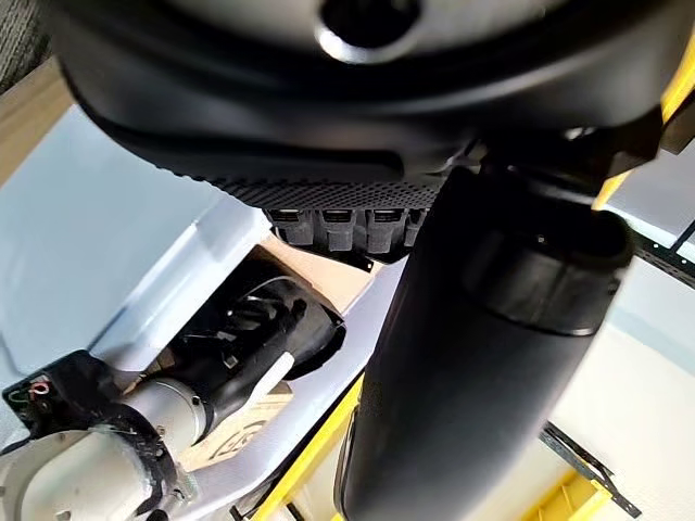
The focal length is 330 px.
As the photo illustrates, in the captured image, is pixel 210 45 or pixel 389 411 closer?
pixel 210 45

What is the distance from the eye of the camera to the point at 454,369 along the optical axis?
0.201 ft

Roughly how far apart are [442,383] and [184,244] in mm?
192

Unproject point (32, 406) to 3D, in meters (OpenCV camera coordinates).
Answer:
(-0.196, 0.078, 0.191)

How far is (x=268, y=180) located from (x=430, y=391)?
0.055m

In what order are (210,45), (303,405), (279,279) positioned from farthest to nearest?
(303,405)
(279,279)
(210,45)

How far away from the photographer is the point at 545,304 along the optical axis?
52mm

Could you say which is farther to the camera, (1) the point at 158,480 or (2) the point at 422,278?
(1) the point at 158,480

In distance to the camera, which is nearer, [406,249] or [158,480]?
[406,249]

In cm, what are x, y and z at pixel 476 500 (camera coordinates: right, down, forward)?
(2.5, 5.1, 7.4)

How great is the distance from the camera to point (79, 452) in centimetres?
16.8

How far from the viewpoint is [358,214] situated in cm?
11.0

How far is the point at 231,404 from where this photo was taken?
0.994ft

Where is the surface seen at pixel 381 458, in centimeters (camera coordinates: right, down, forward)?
(0.4, 4.3, 7.6)

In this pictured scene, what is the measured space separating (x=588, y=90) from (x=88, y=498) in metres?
0.243

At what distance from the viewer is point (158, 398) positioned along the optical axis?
256 mm

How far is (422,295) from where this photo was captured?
0.061 m

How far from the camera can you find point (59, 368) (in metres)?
0.192

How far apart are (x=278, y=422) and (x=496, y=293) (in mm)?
562

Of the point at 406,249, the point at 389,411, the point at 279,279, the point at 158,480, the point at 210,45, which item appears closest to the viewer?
the point at 210,45

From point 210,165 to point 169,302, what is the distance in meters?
0.176

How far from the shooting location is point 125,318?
0.687 ft

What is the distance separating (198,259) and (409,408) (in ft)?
0.584
